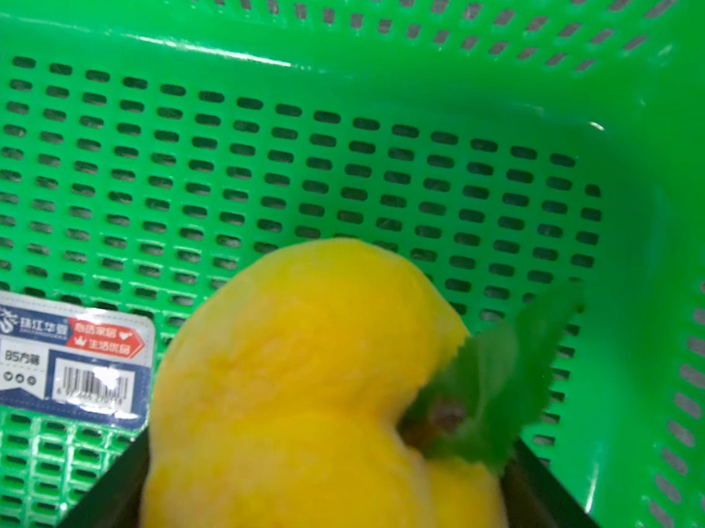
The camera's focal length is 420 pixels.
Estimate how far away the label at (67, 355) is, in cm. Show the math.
Real size ≈ 3.4 cm
Edges: (57, 415), (76, 307)
Apparent size = √((76 − 57)² + (415 − 307)²) = 110 px
Depth = focal length × real size / apparent size = 420 × 3.4 / 110 = 13.0 cm
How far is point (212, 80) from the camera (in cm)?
12.5
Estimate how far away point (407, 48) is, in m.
0.115
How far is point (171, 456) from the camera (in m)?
0.068
